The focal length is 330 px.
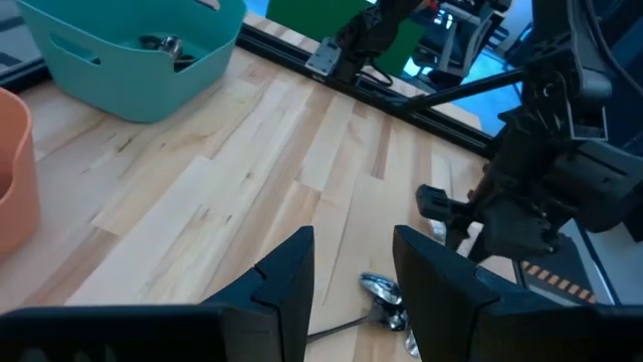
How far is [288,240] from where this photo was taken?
9.3cm

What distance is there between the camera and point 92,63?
37.5 centimetres

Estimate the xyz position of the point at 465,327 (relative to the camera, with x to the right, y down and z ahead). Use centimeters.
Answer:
(2.7, 2.8, 6.3)

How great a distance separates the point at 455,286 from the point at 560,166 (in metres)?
0.321

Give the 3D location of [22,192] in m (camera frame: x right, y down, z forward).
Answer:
(-0.241, 0.007, 0.256)

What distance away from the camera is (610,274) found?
1.985 metres

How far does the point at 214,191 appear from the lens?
1.333 feet

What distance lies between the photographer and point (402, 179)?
0.555 m

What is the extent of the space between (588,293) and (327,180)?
2053 millimetres

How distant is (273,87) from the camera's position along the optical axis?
608mm

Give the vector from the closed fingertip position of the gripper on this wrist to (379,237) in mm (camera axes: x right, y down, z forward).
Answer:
(65, 54, 339)

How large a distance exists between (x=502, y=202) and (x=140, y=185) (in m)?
0.409

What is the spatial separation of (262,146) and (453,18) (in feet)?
7.091

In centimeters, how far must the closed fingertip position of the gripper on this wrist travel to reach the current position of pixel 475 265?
4.2

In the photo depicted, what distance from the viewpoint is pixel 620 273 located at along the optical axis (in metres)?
2.029

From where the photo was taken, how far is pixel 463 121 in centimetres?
76.3

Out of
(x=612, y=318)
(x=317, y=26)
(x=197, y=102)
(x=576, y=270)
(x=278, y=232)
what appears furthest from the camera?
(x=576, y=270)

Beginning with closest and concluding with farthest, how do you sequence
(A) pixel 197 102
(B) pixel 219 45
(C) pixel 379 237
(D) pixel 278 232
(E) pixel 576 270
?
1. (D) pixel 278 232
2. (C) pixel 379 237
3. (A) pixel 197 102
4. (B) pixel 219 45
5. (E) pixel 576 270

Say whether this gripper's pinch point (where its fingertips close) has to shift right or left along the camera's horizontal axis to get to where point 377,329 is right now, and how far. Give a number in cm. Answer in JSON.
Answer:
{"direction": "right", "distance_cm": 4.8}

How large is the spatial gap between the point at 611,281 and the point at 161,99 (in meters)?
2.560

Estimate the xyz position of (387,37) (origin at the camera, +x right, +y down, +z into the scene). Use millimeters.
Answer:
(114, -269, 595)

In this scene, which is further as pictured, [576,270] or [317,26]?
[576,270]

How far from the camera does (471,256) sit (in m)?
0.440

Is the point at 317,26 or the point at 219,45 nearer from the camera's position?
the point at 219,45

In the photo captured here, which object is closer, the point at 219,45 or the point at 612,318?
the point at 612,318

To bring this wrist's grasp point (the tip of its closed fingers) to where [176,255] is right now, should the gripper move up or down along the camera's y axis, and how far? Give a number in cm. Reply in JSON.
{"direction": "down", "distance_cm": 5.5}

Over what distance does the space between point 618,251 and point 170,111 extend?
2856mm
